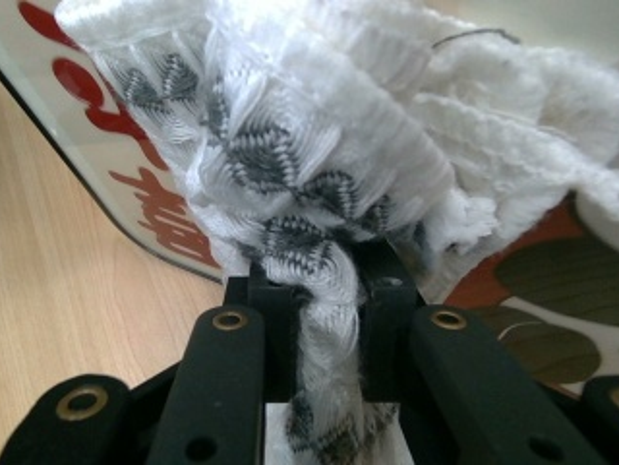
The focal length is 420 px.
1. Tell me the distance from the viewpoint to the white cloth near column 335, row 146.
2.8 inches.
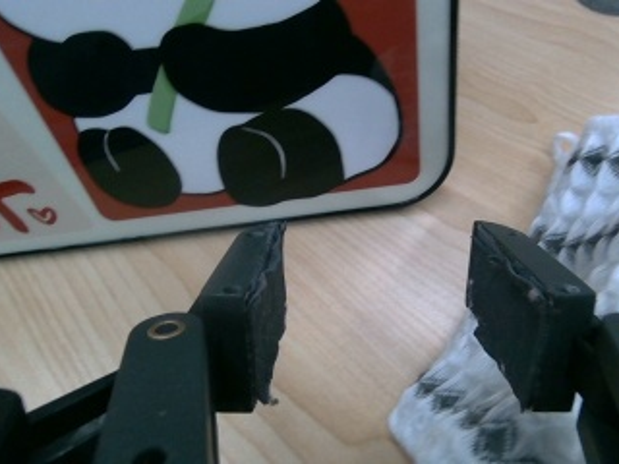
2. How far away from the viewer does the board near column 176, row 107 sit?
6.2 inches.
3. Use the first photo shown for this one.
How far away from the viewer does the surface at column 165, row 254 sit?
7.7 inches.
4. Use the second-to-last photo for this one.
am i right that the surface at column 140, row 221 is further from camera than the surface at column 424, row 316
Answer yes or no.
Yes.
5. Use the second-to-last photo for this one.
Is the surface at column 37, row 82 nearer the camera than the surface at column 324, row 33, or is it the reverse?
The surface at column 324, row 33.
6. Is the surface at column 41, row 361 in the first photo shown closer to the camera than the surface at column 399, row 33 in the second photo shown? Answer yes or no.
No.
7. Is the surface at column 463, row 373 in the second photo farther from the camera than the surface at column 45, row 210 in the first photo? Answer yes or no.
No.
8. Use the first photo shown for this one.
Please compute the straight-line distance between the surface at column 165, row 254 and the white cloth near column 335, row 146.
5.8 inches.
